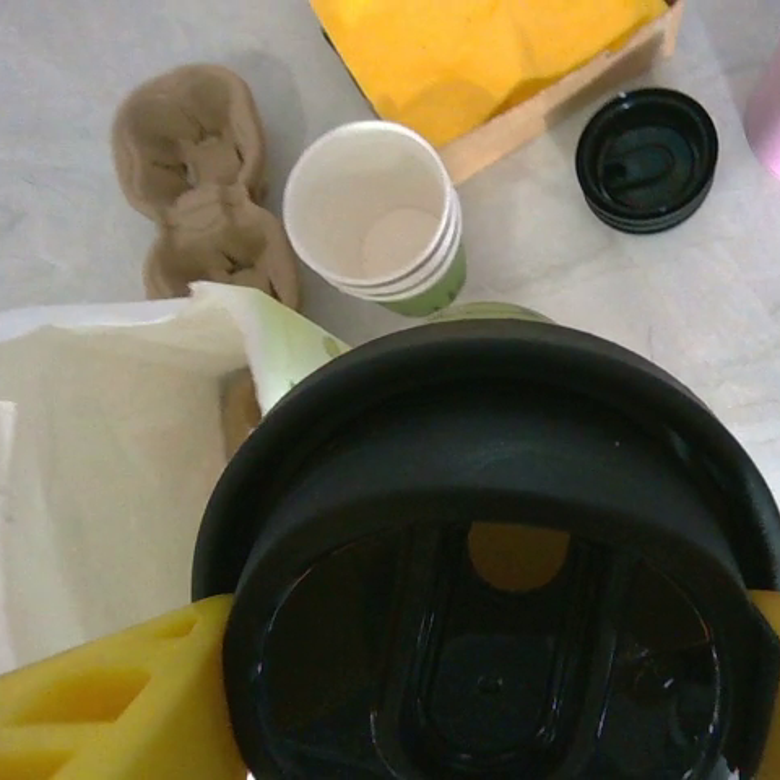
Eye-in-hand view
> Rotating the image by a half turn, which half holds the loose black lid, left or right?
left
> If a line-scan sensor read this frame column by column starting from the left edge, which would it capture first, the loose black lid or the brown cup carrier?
the brown cup carrier
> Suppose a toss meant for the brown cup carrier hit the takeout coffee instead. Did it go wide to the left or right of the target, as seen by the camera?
right
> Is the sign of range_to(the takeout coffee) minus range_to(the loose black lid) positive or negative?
negative
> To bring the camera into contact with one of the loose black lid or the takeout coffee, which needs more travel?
the loose black lid
